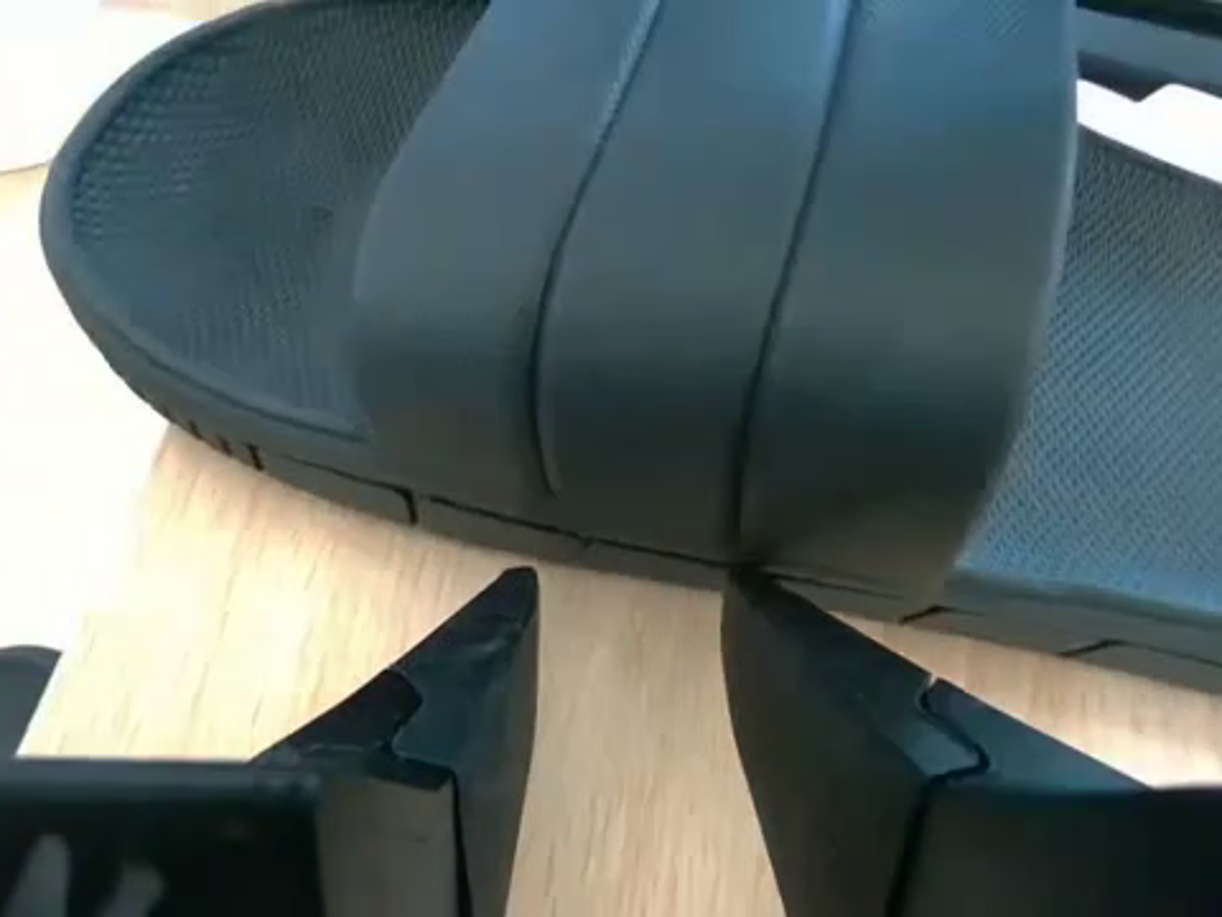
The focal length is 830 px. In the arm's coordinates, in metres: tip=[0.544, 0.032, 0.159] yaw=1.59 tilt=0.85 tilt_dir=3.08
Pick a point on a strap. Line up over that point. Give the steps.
Strap: at (744, 281)
Where the gripper would land: (600, 651)
Gap right in the image ≈ 0.007 m
Gap up in the image ≈ 0.022 m
Image right, in the arm's axes = (cos(yaw), sin(yaw)) = (cos(1.59), sin(1.59)) = (-0.019, 1.000)
Image up, in the arm's axes = (-sin(yaw), cos(yaw)) = (-1.000, -0.019)
Move = gap right × image right + gap up × image up = 0.007 × (-0.019, 1.000) + 0.022 × (-1.000, -0.019) = (-0.022, 0.007) m
New position = tip + move = (0.544, 0.032) + (-0.022, 0.007) = (0.522, 0.039) m
Distance to move = √((-0.022)² + 0.007²) = 0.023 m
Lined up to begin with (within 0.02 m)? 0.023 ≥ 0.02, so no
